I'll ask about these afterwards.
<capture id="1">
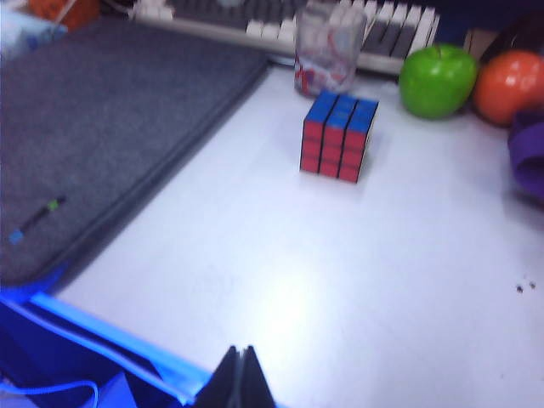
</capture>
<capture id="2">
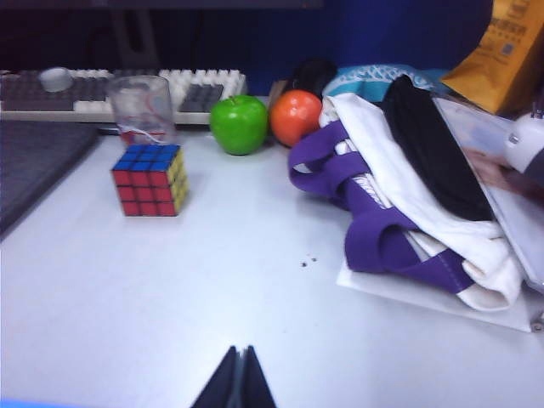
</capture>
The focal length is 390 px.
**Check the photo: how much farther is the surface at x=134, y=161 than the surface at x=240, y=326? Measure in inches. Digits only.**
4.0

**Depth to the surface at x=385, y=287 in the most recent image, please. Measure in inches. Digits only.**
12.8

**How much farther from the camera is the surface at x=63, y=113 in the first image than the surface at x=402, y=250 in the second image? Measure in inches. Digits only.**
3.2

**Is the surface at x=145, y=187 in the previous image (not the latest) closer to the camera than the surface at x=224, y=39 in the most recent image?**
Yes

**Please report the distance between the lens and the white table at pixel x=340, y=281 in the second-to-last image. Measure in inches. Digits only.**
11.2

